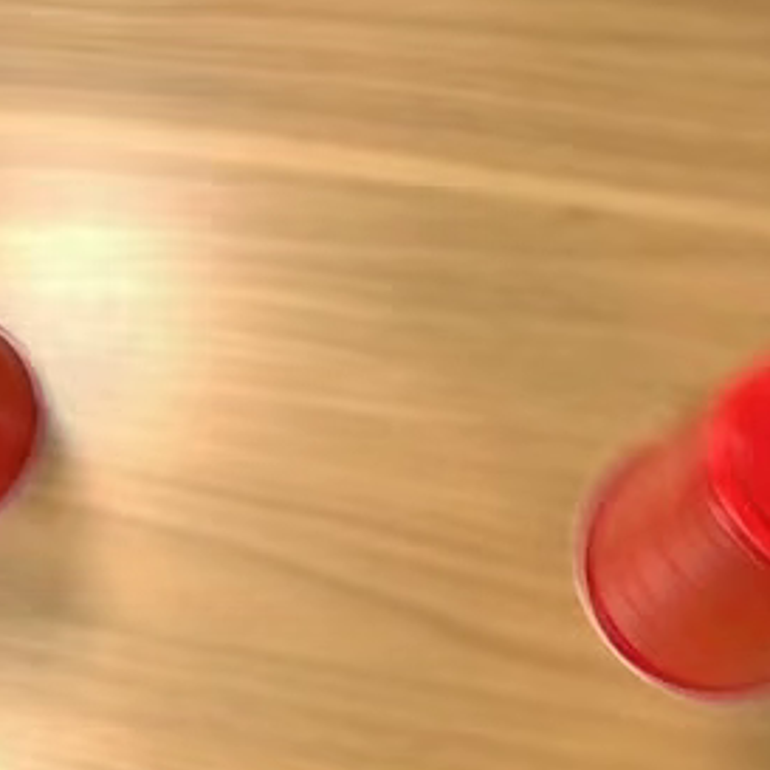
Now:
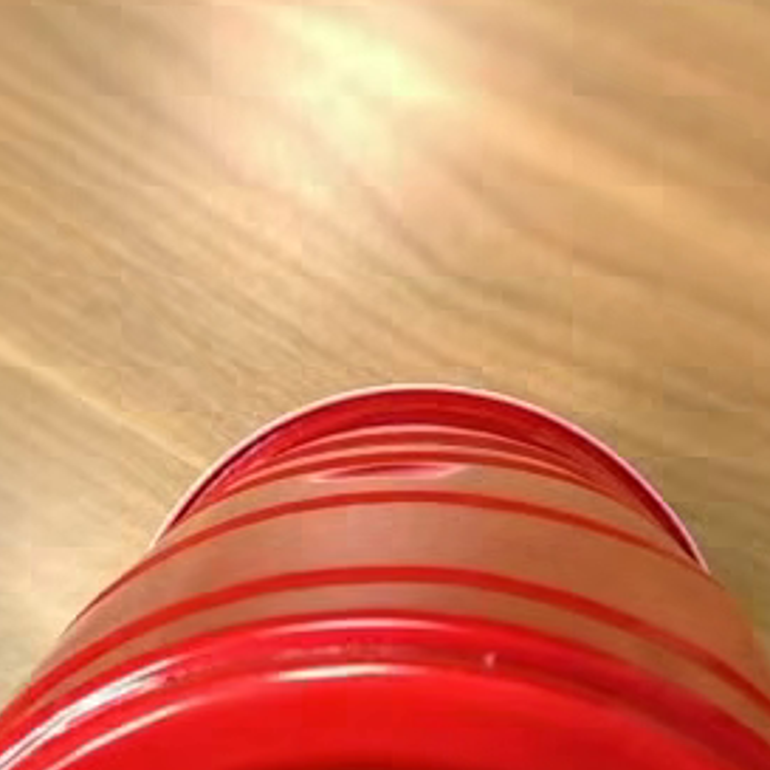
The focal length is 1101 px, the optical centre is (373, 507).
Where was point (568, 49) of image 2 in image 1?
out of view
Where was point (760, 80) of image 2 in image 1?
[23, 37]
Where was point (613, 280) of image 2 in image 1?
out of view
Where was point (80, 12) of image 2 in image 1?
out of view
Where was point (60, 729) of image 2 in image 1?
moved
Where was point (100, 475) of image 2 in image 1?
out of view
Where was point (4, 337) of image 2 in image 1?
out of view
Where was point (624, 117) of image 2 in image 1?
out of view
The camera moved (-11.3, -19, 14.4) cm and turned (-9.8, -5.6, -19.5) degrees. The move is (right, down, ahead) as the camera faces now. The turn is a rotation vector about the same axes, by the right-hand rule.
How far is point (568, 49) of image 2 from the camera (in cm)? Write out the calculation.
Same point in image 1: out of view, so can't triangulate
Depth ≈ 27.5 cm
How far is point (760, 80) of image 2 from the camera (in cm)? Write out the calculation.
Same point in image 1: (23, 37)
Lens distortion: small
With the camera's turn undone = (23, 37) rotated by (9.8, 5.6, 19.5) degrees = (330, -273)
Shift in x = 330 - 760 = -430 px
Pixels from centre = 330 - 373 = -43 px
Depth = (focal length × move right - pixels from centre × move ahead) / shift = (1101 × (-11.3) - (-43) × 14.4) / (-430) = (-12441.3 - (-619.2)) / (-430) = -11822.1 / (-430) = 27.5 cm
